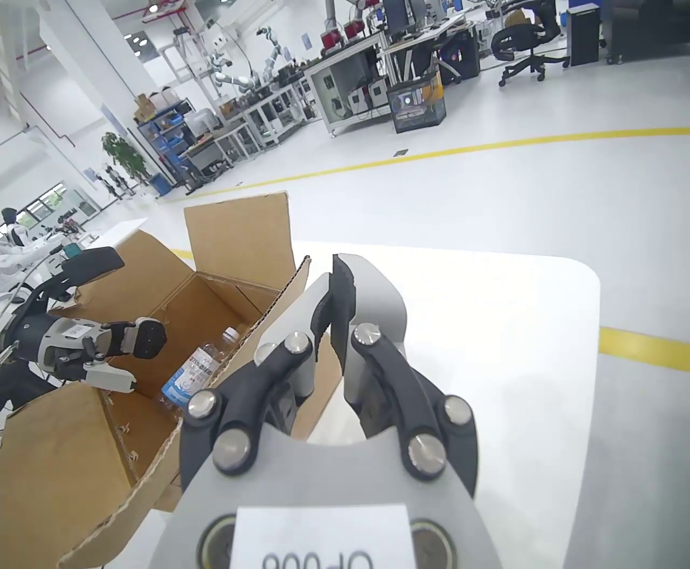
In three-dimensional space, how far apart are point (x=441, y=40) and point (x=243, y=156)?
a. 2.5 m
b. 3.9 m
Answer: b
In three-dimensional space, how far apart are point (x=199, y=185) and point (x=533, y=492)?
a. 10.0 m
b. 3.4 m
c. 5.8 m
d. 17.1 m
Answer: c
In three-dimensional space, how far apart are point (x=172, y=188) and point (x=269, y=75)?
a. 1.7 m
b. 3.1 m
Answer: b
